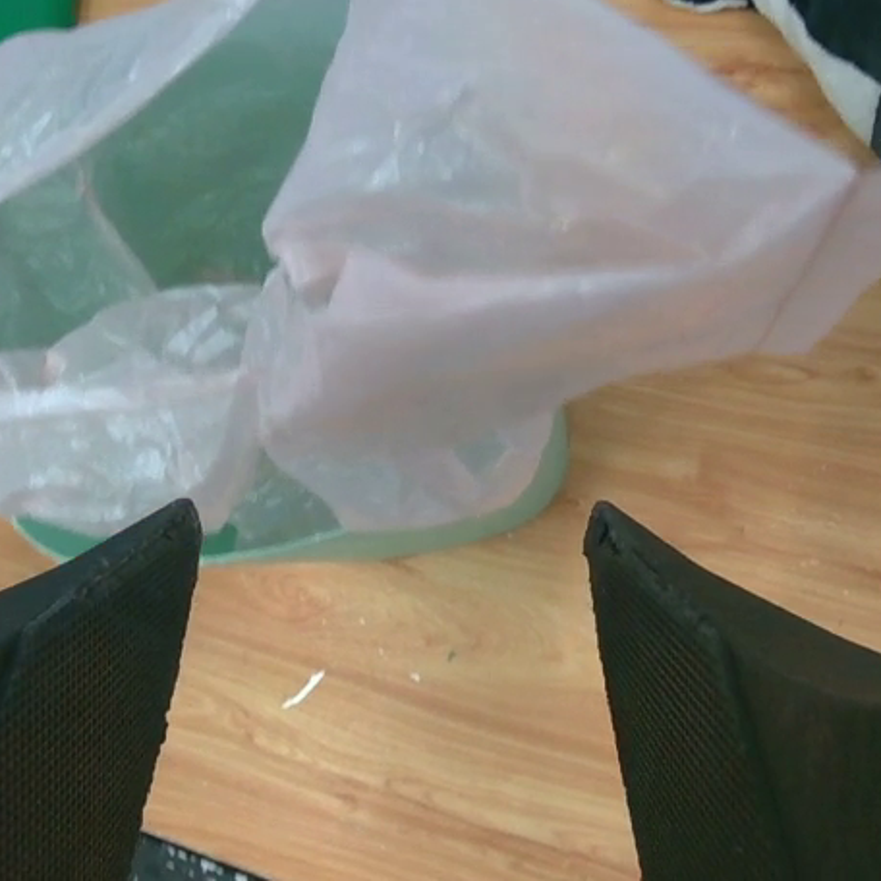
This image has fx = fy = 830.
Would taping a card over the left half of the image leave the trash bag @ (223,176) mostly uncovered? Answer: no
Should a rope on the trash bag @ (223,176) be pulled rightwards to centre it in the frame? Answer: yes
